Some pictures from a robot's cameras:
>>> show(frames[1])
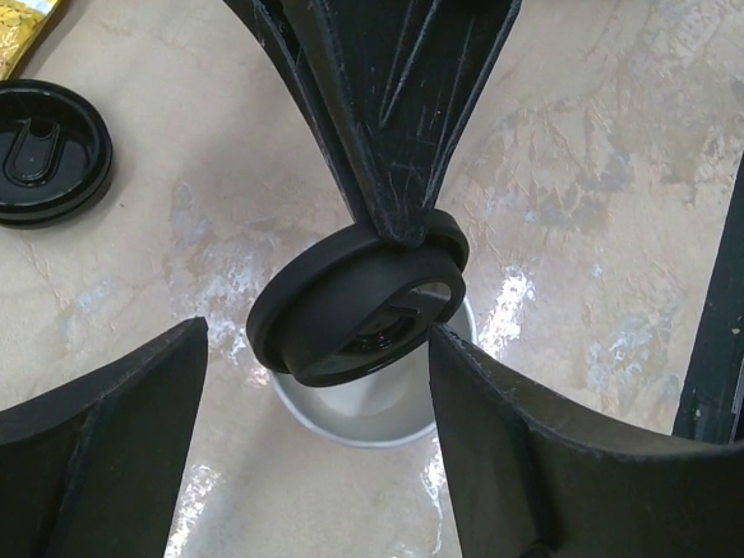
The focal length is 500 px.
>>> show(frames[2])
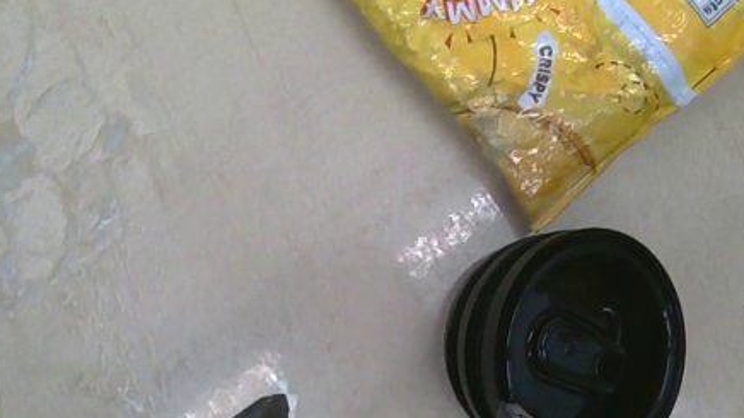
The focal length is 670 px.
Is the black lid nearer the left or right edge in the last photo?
right
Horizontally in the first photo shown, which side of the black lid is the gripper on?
right
